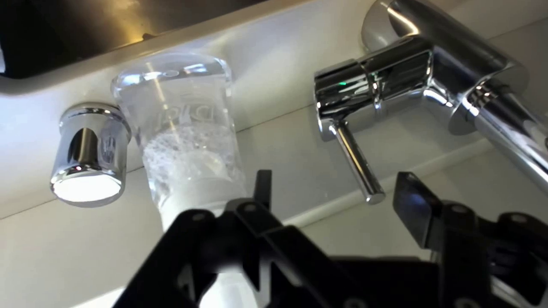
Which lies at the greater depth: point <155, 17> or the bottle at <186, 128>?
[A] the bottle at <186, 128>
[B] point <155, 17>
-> B
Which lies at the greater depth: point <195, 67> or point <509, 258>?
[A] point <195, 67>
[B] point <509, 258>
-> A
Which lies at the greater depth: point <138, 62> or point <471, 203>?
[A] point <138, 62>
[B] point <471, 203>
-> B
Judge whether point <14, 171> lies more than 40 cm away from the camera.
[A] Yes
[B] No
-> B
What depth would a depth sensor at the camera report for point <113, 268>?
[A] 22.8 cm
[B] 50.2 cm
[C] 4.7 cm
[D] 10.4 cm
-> A
